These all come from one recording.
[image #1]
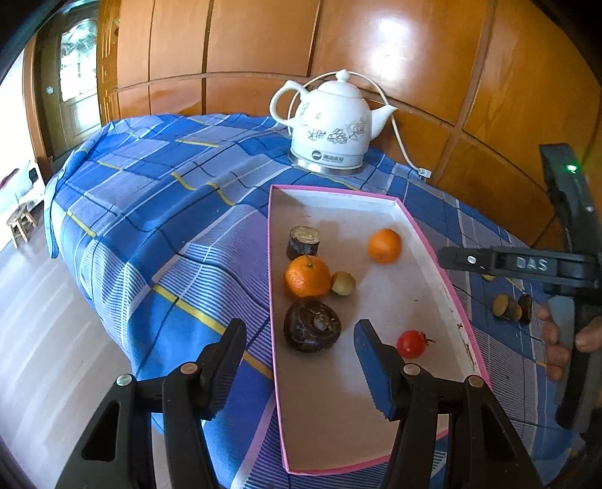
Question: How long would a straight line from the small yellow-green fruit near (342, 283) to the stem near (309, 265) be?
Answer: approximately 3.7 centimetres

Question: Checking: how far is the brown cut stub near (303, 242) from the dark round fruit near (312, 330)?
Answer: approximately 9.1 centimetres

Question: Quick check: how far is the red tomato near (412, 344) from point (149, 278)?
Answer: approximately 24.9 centimetres

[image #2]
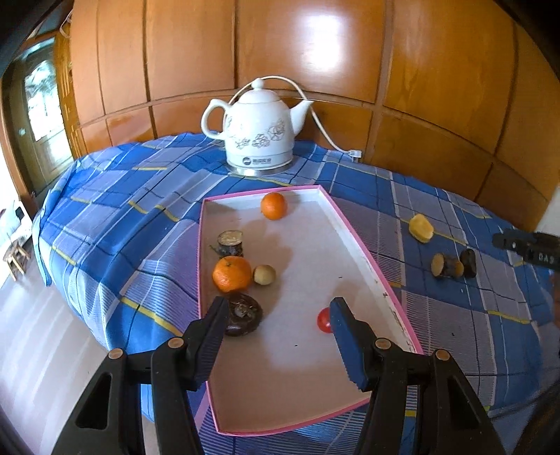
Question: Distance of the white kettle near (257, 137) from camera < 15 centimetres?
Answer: nope

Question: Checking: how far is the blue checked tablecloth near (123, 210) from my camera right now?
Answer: approximately 31.6 centimetres

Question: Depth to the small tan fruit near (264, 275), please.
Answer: approximately 22.1 centimetres

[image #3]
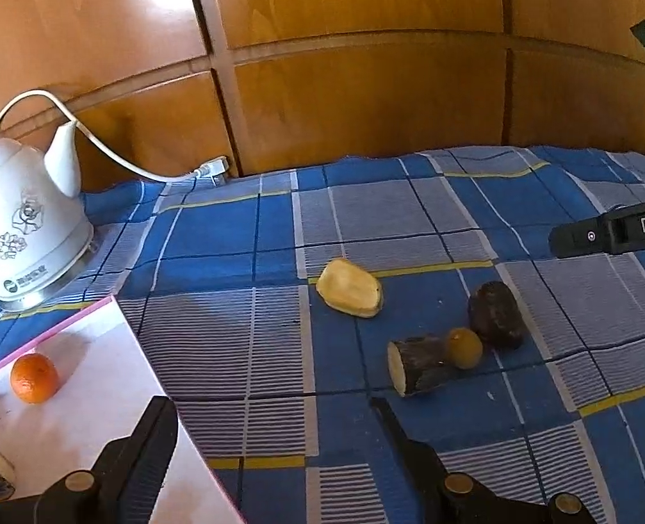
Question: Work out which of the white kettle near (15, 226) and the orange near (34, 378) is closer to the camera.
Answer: the orange

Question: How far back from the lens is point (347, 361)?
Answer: approximately 26.0 centimetres

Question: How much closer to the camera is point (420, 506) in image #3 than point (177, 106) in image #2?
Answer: 49.3 centimetres

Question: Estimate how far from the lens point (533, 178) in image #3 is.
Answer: approximately 43.2 centimetres

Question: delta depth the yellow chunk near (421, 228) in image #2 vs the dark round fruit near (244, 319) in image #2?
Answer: approximately 11.3 centimetres

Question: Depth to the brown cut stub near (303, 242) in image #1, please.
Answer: approximately 22.3 centimetres

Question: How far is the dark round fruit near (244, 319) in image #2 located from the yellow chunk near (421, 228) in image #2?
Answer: approximately 30.1 centimetres

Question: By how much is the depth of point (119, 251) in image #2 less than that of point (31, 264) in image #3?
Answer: 8.2 centimetres

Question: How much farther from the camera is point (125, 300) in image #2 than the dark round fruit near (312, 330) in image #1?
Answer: 4.4 centimetres

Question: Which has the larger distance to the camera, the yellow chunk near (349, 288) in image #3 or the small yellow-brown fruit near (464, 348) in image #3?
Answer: the yellow chunk

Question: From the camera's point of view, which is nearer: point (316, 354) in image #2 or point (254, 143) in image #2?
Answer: point (316, 354) in image #2

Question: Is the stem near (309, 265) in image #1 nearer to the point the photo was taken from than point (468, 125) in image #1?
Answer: yep

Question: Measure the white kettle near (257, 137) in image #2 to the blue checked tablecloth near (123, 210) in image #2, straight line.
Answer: approximately 28.6 centimetres

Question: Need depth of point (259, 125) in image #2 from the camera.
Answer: approximately 35.3 centimetres

